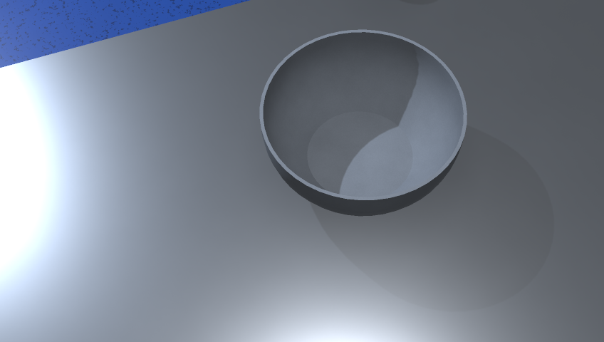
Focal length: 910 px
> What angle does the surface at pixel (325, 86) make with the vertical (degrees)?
39°.
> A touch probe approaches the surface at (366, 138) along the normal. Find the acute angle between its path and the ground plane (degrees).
90°.
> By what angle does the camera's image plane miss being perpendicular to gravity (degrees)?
31°.
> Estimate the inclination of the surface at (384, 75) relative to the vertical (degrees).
33°.
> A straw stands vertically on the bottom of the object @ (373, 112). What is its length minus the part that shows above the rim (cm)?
5.9 centimetres.
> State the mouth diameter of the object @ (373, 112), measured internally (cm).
14.0 centimetres.
